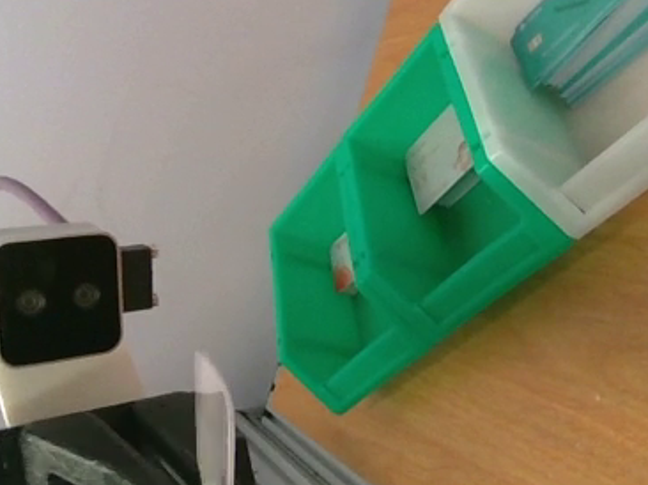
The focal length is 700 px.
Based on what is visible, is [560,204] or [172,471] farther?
[560,204]

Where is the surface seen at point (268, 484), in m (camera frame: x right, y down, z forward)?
(-0.055, 0.238, 0.671)

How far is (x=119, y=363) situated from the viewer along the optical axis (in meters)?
0.230

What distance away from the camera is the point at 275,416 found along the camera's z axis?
71.3cm

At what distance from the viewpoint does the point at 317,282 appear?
2.043 feet

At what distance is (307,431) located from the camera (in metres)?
0.645

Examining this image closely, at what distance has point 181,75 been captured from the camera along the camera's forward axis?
715 mm

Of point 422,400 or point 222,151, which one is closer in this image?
point 422,400

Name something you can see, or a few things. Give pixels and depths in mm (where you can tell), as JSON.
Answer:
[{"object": "box", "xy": [620, 69], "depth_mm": 454}, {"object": "card", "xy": [211, 415]}, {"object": "tray", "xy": [408, 264], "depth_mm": 502}]

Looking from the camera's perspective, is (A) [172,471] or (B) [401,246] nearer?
(A) [172,471]

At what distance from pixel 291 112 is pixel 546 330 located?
420mm

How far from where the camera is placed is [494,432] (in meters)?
0.455

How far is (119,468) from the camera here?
166 millimetres

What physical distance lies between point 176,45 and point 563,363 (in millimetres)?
488

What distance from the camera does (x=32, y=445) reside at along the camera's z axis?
18.7 cm

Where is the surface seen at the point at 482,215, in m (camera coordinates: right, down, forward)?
(0.111, -0.018, 0.519)

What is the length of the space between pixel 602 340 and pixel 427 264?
0.139 metres

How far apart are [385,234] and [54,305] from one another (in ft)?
1.063
